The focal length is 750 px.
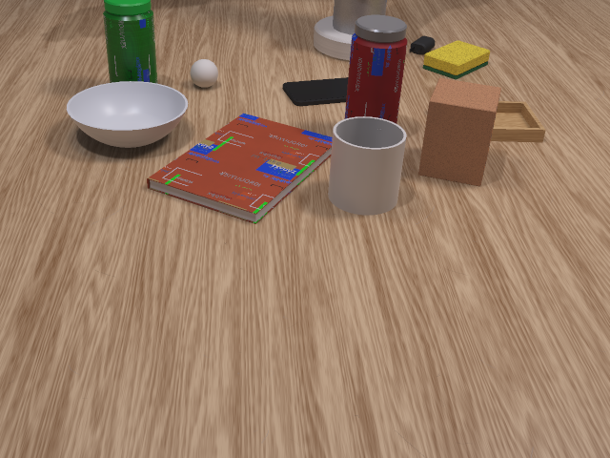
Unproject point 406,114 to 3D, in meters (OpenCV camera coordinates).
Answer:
(0.140, -0.158, 1.044)

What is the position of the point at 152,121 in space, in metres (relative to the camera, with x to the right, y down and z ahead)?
(-0.196, -0.138, 0.974)

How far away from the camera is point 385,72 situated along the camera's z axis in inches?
35.30

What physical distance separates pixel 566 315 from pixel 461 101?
0.921 ft

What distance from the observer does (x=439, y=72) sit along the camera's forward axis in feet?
3.85

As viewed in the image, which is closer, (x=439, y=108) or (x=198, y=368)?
(x=198, y=368)

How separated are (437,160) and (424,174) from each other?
0.02 meters

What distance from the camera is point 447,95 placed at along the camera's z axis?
2.829 ft

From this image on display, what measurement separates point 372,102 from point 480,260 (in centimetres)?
26.3

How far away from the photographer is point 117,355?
0.62 metres

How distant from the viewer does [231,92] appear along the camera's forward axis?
107.9 cm

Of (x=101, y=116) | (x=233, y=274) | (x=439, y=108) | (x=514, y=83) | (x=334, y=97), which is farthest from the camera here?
(x=514, y=83)

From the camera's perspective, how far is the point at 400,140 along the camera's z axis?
2.694 ft

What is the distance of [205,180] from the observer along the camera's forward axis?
2.746ft

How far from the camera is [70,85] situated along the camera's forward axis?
1.07 m

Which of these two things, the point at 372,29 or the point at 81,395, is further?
the point at 372,29

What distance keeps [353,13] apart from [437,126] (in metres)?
0.40

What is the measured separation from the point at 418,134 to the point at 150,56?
37.3cm

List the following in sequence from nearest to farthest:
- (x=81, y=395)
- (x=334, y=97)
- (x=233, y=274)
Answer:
(x=81, y=395) → (x=233, y=274) → (x=334, y=97)

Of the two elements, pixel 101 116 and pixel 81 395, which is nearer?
pixel 81 395

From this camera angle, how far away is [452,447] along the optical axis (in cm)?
55.5

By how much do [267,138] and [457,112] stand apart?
0.768ft

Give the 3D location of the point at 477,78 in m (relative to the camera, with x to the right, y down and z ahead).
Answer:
(0.267, -0.233, 1.171)
